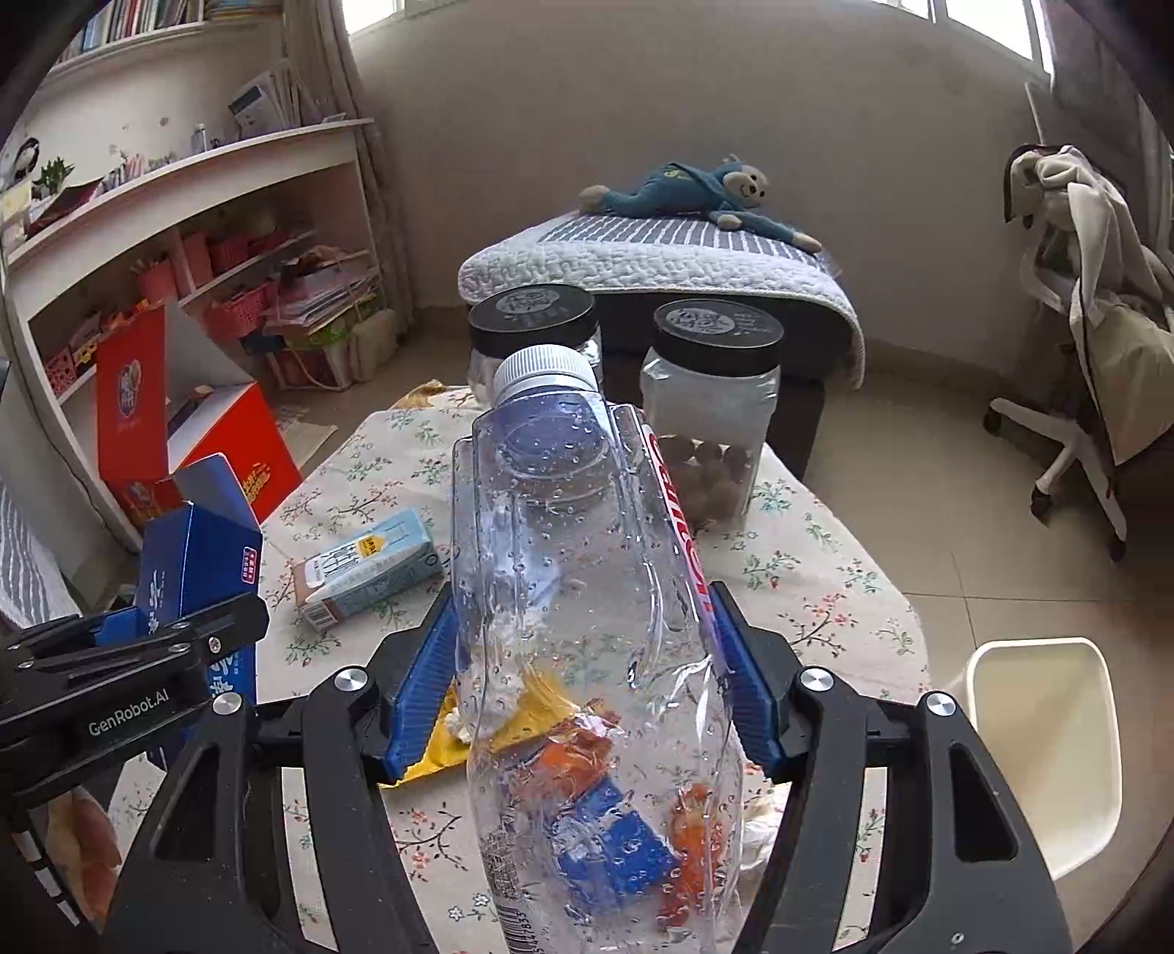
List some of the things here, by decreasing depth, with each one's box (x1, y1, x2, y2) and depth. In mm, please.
- pink plastic basket: [204, 281, 273, 341]; 893 mm
- blue monkey plush toy: [580, 156, 823, 254]; 693 mm
- jar with black lid: [468, 283, 602, 405]; 287 mm
- jar with black lid: [641, 299, 784, 531]; 270 mm
- yellow plastic wrapper: [397, 669, 577, 784]; 80 mm

